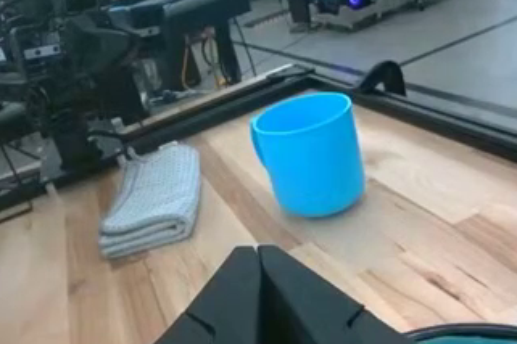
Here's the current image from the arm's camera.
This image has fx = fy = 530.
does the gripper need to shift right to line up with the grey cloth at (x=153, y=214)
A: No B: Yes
A
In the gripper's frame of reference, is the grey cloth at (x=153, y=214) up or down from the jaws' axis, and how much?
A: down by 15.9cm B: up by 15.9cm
A
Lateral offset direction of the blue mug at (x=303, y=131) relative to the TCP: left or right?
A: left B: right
B
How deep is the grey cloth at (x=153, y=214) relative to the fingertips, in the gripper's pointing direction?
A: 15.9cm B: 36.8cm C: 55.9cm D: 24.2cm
B
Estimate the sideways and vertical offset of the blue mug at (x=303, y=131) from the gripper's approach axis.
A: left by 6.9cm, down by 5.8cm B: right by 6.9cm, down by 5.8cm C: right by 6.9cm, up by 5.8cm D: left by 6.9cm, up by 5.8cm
B
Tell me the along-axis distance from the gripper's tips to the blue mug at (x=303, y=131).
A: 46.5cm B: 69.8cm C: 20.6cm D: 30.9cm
D
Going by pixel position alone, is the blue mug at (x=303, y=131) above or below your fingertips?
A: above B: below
A
